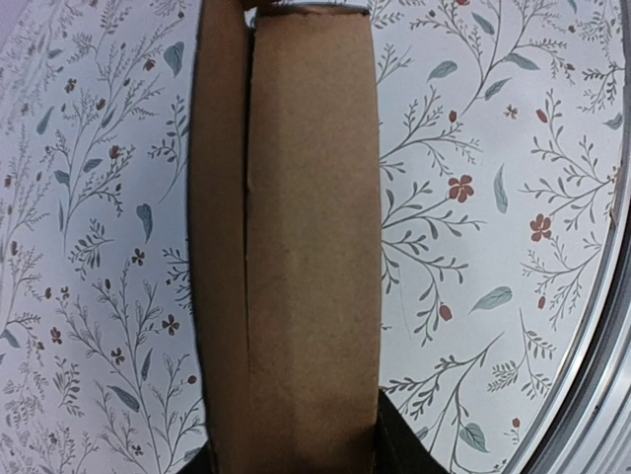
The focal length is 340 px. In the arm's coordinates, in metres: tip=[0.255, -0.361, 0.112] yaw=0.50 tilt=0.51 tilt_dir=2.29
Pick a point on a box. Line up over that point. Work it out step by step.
Box: at (286, 216)
Where the gripper would land: (314, 406)
Gap right in the picture ≈ -0.002 m
Gap up in the picture ≈ 0.055 m
Picture right, in the arm's axes = (cos(yaw), sin(yaw)) = (cos(0.50), sin(0.50)) = (0.878, 0.479)
Picture up, in the arm's axes = (-sin(yaw), cos(yaw)) = (-0.479, 0.878)
Move = gap right × picture right + gap up × picture up = -0.002 × (0.878, 0.479) + 0.055 × (-0.479, 0.878) = (-0.028, 0.047) m
Goal = tip + move = (0.255, -0.361) + (-0.028, 0.047) = (0.227, -0.314) m
Distance to move = √((-0.028)² + 0.047²) = 0.055 m
Lined up before moving (within 0.02 m)? 0.055 ≥ 0.02, so no
